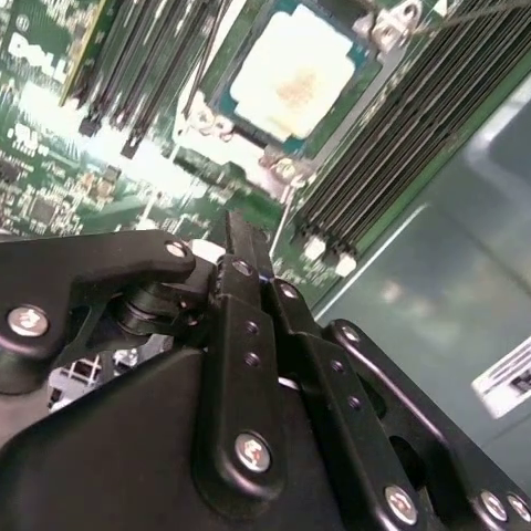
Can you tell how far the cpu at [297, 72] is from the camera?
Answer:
Around 19.0cm.
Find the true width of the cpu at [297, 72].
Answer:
The cpu at [297, 72]: about 4.4cm.
